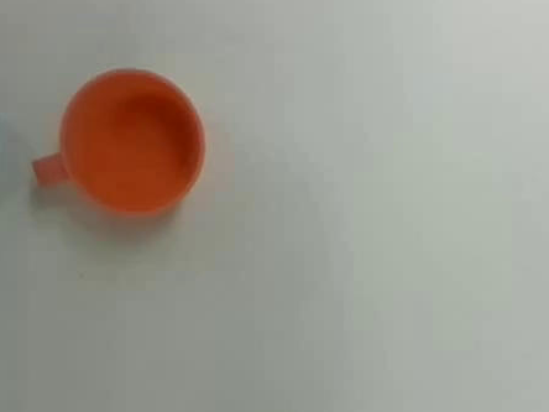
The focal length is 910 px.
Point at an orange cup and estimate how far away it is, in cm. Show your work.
Pixel: (129, 158)
Opposite edges: (63, 117), (200, 166)
Size in the image = sqrt((200 - 63)**2 + (166 - 117)**2) = 145 px
Actual size ~ 5.9 cm
Depth = focal length * actual size / size in the image = 910 * 5.9 / 145 = 37.0 cm
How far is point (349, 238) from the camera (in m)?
0.408
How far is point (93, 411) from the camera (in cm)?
44.0
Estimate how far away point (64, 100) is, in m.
0.398
